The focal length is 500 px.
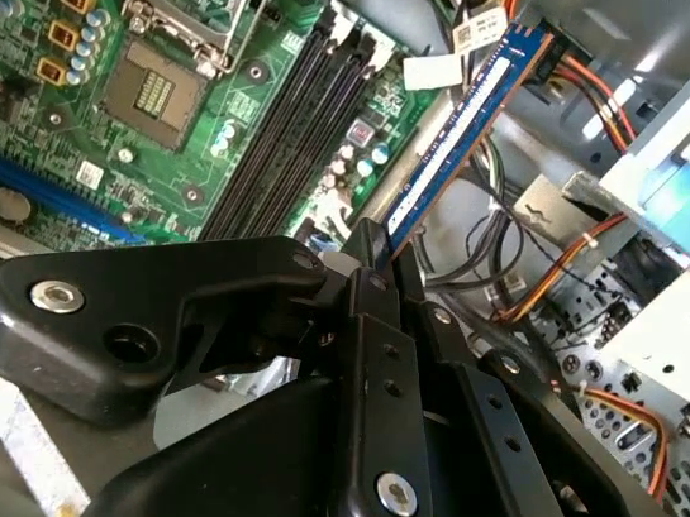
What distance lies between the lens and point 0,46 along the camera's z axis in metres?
0.244

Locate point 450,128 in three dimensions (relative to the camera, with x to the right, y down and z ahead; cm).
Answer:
(3.0, -3.7, 14.2)

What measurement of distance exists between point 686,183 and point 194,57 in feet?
0.693

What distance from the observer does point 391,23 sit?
0.244 meters

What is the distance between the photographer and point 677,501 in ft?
0.652

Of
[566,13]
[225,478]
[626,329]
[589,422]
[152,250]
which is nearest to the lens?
[225,478]

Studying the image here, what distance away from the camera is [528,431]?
10.0 centimetres

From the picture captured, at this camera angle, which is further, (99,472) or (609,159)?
(609,159)

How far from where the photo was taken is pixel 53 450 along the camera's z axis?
6.2cm

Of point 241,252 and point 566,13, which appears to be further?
point 566,13

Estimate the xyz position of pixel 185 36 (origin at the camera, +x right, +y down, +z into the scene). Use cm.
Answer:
(-7.3, -10.3, 23.4)

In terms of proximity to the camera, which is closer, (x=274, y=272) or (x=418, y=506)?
(x=418, y=506)

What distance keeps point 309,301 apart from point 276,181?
171 millimetres

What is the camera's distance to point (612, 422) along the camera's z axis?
24.4 cm

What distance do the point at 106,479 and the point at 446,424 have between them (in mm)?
56

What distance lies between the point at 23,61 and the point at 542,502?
28.7cm

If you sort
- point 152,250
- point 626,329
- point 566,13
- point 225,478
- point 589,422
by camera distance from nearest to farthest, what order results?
point 225,478 → point 152,250 → point 626,329 → point 566,13 → point 589,422

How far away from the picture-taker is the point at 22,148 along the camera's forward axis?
26.6 centimetres

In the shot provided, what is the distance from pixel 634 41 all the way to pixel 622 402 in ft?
0.538

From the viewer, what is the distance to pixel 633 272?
0.822ft

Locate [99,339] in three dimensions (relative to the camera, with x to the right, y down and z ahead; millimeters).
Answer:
(-33, 11, 67)

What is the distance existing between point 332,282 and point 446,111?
0.173m

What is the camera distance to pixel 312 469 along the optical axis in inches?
2.69
